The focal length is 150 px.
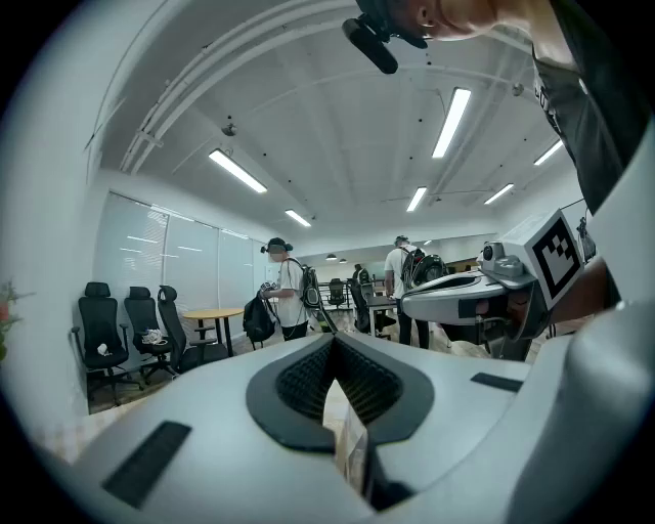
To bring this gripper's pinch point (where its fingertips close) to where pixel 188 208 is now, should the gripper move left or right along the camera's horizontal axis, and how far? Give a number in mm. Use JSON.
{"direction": "left", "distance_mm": 2404}

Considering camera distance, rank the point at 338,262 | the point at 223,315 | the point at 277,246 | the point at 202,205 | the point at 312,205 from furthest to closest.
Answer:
the point at 338,262 > the point at 312,205 > the point at 202,205 > the point at 223,315 > the point at 277,246

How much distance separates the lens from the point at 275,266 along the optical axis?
4.438 meters

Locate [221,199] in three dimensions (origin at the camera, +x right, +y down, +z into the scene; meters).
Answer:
(-2.231, -1.256, 2.723)

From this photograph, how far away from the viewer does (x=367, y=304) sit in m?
2.015

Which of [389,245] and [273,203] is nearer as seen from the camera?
[273,203]

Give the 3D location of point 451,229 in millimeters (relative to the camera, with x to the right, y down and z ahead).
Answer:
(4070, -996, 4351)

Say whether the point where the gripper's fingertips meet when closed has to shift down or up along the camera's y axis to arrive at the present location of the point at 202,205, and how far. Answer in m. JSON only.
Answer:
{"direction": "up", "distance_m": 1.055}

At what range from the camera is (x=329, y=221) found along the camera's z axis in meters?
5.169

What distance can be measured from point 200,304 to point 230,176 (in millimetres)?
2564

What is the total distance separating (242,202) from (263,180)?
0.780m

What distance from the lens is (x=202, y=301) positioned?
7.272ft

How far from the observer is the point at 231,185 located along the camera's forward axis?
2944mm

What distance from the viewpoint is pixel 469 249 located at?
4.752m

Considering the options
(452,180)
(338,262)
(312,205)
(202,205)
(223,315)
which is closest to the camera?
(223,315)

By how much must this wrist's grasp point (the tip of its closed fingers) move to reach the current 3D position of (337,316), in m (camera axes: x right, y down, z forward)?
(0.207, 1.531, 4.037)

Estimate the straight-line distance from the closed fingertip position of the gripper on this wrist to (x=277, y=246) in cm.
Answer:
157.7

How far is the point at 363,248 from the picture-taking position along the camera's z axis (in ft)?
16.285

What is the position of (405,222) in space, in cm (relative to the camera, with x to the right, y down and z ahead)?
(248.2, -120.8, 469.3)

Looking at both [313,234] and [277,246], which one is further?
[313,234]

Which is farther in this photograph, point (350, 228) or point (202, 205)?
point (350, 228)

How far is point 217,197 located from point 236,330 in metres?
2.796

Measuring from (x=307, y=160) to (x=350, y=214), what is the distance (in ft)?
8.289

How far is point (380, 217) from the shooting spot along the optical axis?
15.950 feet

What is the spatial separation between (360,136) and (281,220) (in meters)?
3.542

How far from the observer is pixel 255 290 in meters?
3.553

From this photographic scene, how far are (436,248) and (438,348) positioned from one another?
14.705ft
